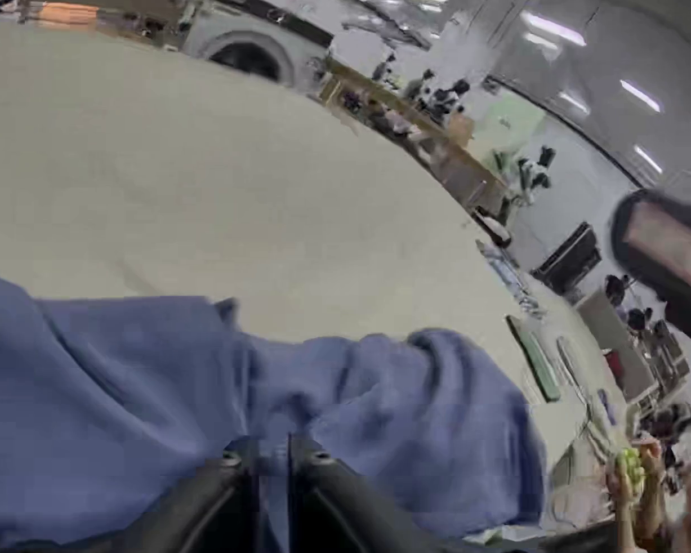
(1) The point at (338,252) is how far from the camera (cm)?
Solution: 31.3 centimetres
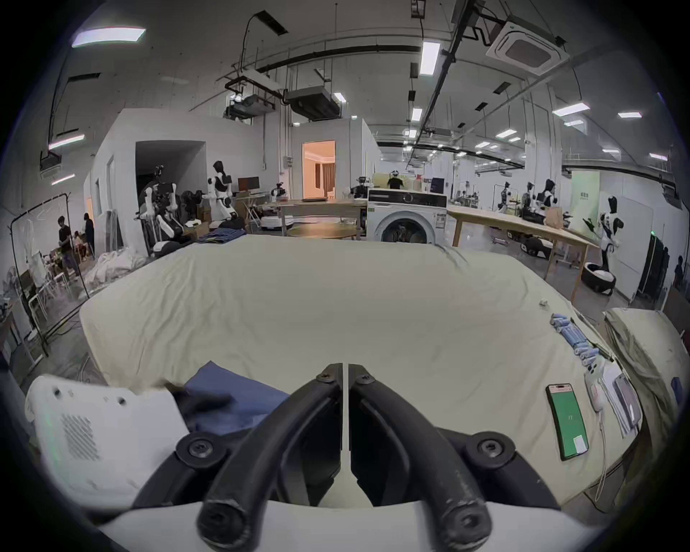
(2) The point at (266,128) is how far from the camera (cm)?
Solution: 490.7 centimetres
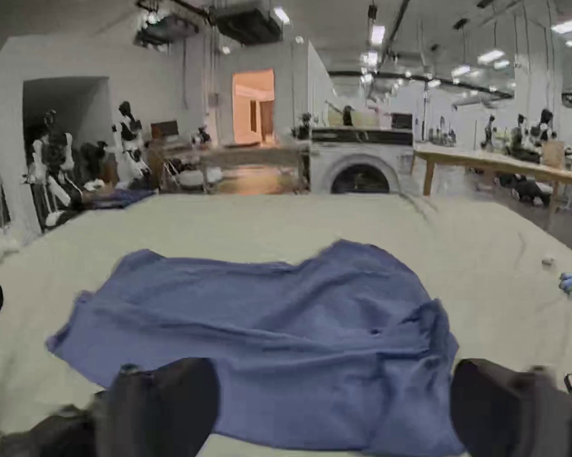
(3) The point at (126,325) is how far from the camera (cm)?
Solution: 35.3 centimetres
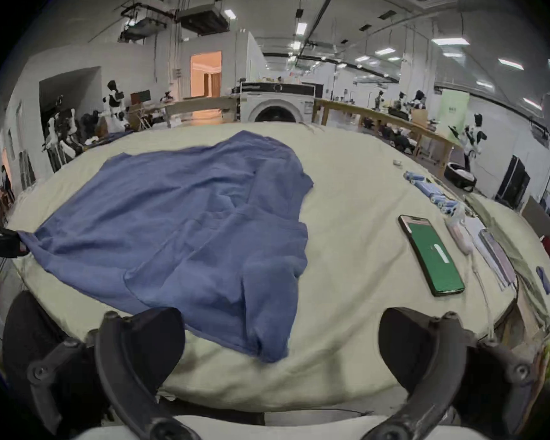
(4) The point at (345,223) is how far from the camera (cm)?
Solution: 26.1 centimetres
